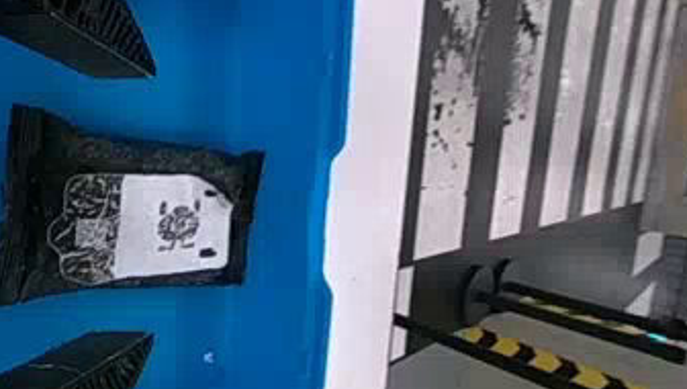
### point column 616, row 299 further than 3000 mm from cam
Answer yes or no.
yes

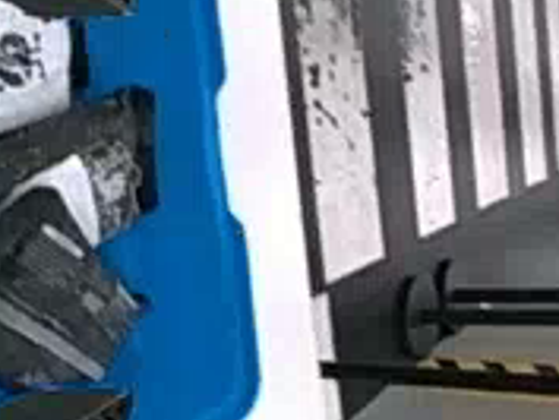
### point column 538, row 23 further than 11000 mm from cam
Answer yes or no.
no

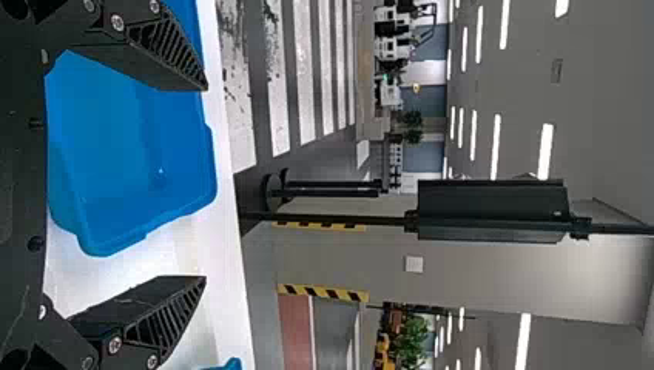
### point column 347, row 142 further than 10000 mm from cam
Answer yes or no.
no

